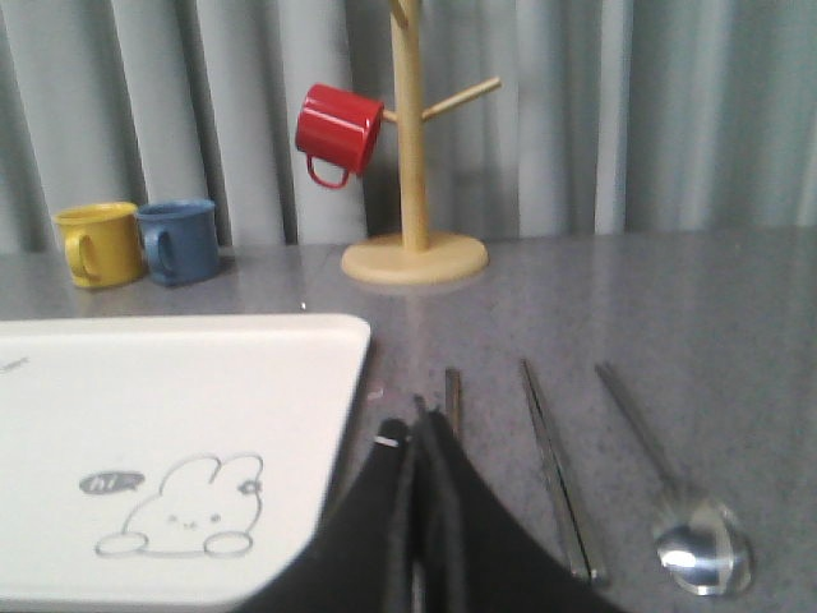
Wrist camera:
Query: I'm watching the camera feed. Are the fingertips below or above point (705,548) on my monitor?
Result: above
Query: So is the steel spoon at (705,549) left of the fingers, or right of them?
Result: right
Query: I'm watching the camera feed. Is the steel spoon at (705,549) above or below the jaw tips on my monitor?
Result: below
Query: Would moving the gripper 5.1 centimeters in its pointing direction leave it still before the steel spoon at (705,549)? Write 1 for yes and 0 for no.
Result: 1
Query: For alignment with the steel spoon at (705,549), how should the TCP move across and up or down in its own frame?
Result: 11.4 centimeters to the right, then 11.1 centimeters down
